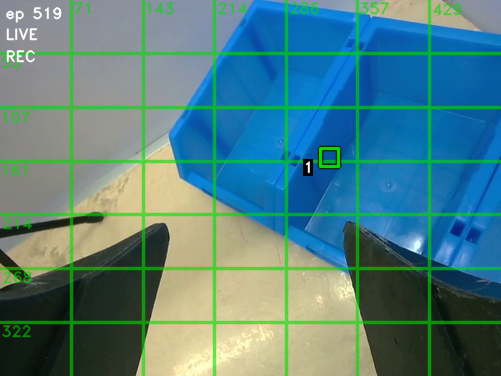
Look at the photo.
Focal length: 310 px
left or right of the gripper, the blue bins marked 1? Right.
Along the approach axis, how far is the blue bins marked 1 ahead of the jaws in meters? 0.168 metres.
